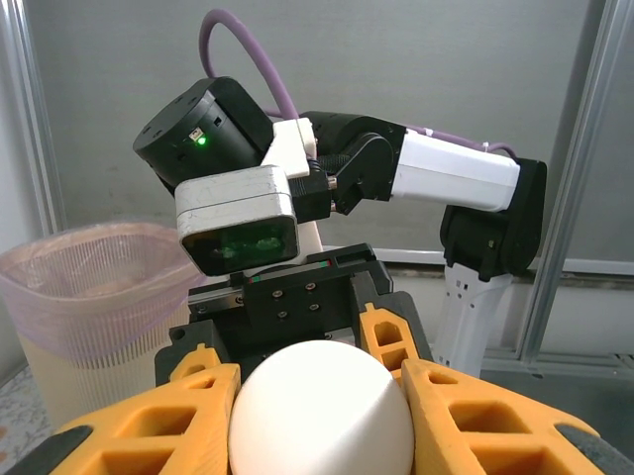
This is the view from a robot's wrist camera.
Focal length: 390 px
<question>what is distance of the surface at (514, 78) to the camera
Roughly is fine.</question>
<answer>722 mm.</answer>
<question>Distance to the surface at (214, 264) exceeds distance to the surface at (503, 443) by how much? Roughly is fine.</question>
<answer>99 mm.</answer>
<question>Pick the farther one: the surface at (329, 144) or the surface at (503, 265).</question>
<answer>The surface at (503, 265).</answer>
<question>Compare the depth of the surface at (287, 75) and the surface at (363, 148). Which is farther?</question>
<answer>The surface at (287, 75).</answer>
